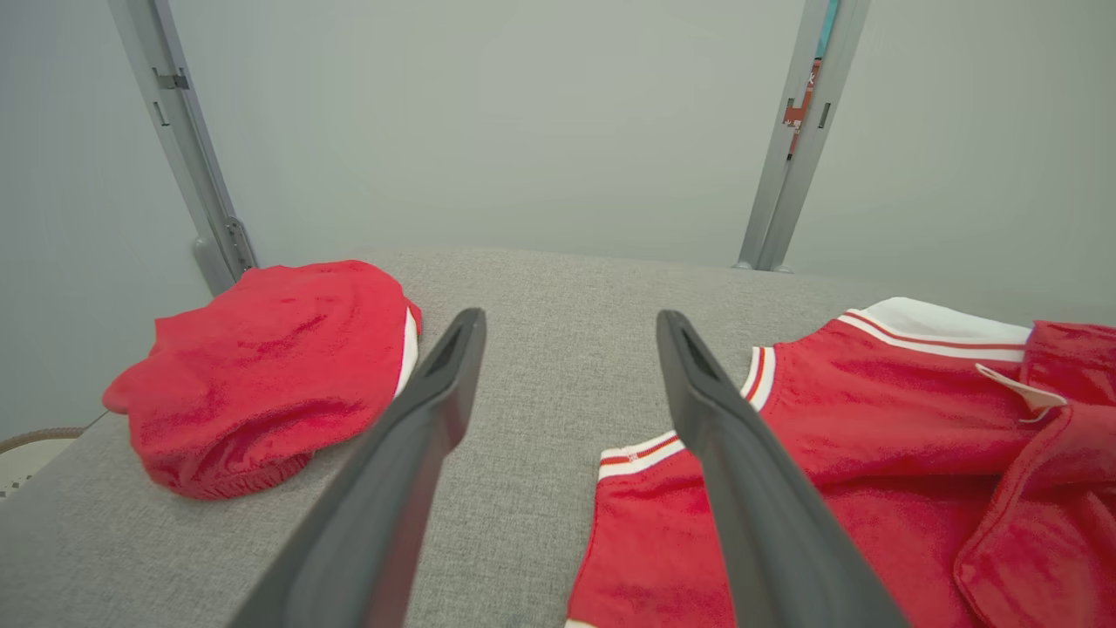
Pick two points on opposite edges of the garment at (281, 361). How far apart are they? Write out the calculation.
Real size ≈ 16.2 cm
Endpoints: (137, 453), (399, 287)
Size in pixels = √((399 - 137)² + (453 - 287)²) = 310 px
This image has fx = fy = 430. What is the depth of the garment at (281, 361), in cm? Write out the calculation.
Distance from the camera = focal length · real size / size in pixels = 430 · 16.2 / 310 = 22.5 cm
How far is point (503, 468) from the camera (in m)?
0.214
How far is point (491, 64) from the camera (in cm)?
61.5
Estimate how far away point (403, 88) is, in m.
0.647
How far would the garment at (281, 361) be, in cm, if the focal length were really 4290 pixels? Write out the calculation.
Distance from the camera = focal length · real size / size in pixels = 4290 · 16.2 / 310 = 224.2 cm
